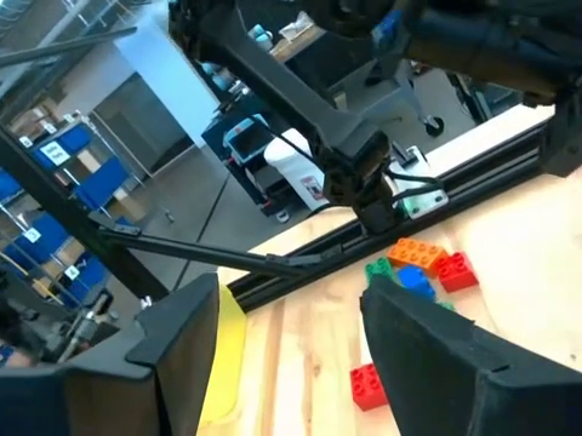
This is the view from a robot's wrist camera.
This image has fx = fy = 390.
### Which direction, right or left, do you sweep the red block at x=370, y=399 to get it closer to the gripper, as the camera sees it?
Left.

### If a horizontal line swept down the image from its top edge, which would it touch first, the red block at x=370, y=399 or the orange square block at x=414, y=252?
The orange square block.

